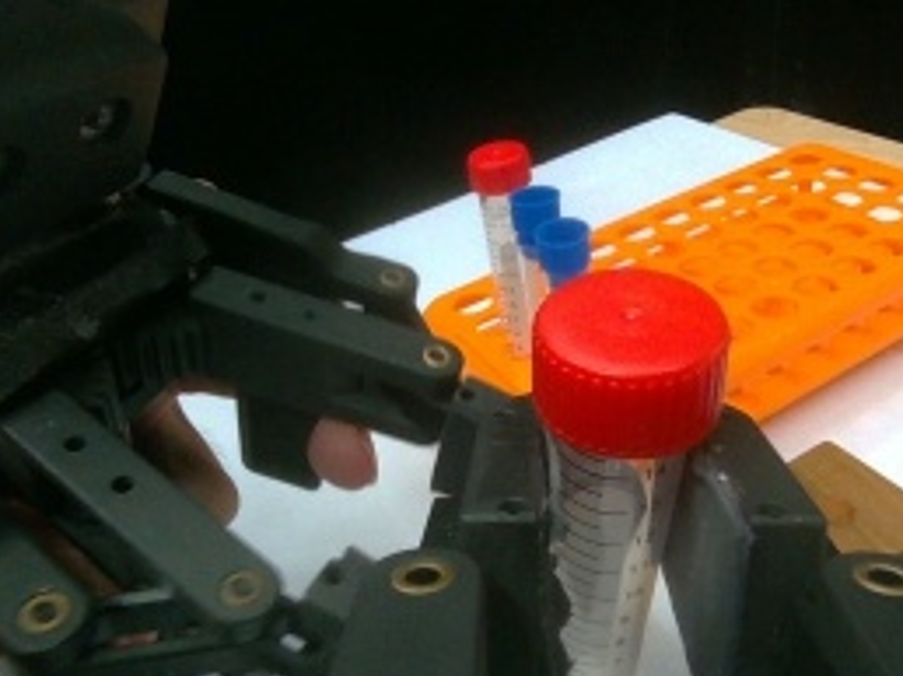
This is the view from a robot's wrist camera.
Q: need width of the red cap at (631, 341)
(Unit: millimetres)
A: Approximately 17 mm
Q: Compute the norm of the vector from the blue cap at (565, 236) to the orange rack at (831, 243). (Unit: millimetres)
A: Approximately 161 mm
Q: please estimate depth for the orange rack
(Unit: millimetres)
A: Approximately 331 mm
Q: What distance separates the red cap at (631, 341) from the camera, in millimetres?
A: Approximately 68 mm
